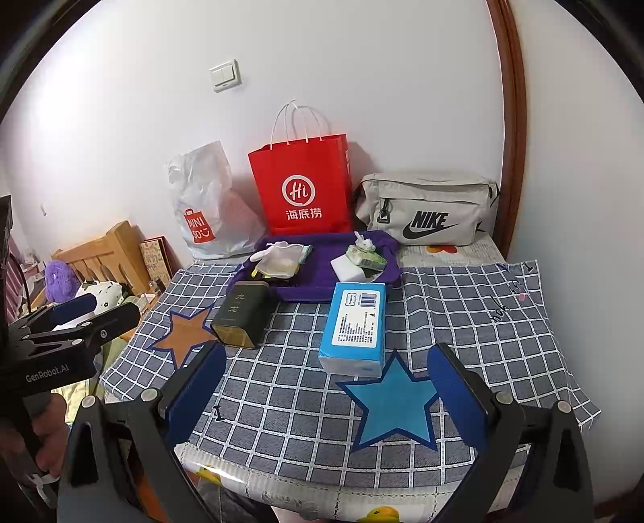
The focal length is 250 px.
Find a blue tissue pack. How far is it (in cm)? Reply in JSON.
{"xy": [356, 326], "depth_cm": 36.4}
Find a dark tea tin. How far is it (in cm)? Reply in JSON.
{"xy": [242, 314], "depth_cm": 40.9}
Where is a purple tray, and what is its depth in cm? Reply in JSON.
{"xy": [318, 288], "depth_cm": 47.6}
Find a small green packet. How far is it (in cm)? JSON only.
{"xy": [366, 257], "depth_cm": 49.1}
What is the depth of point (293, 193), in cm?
59.7
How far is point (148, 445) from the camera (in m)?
0.043
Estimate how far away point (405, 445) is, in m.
0.255
